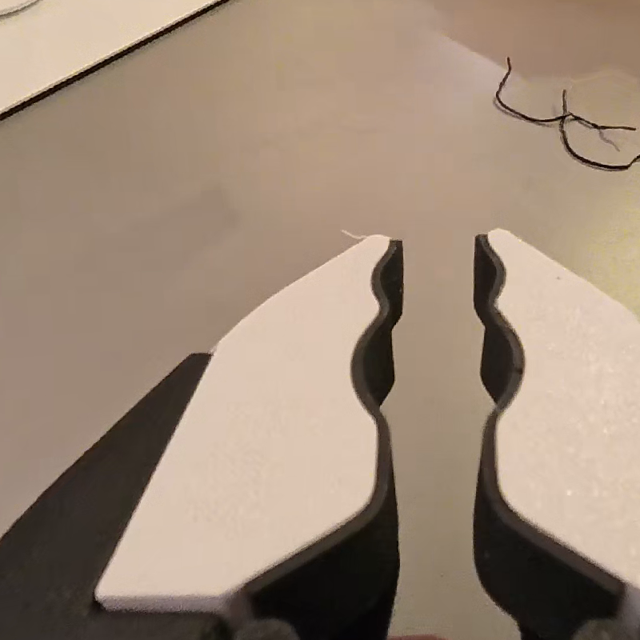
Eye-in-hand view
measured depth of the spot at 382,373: 4.1 inches
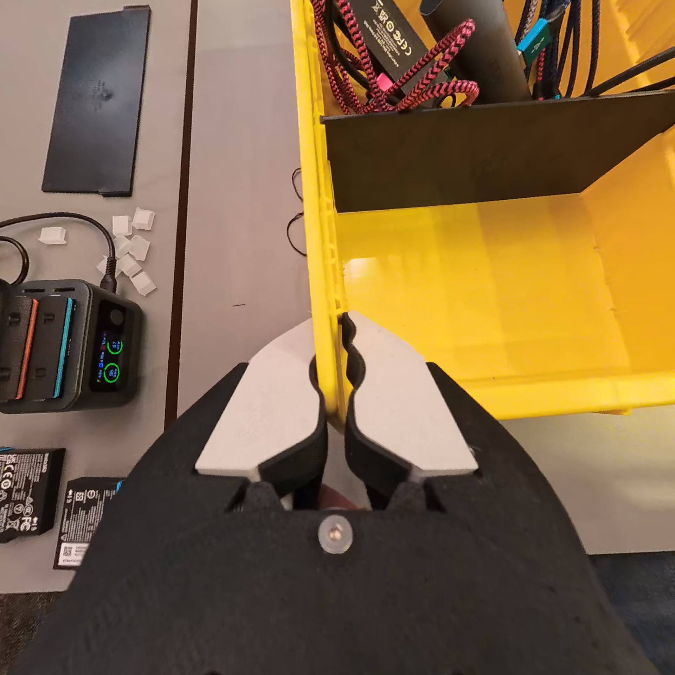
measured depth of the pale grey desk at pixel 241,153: 8.8 inches
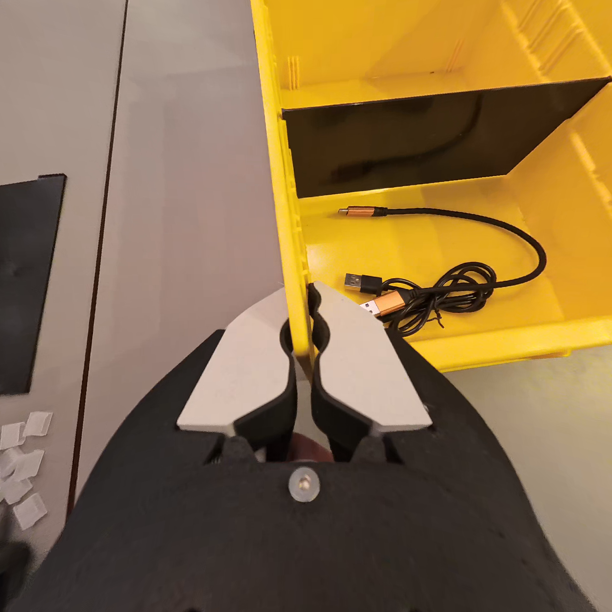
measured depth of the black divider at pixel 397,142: 6.8 inches
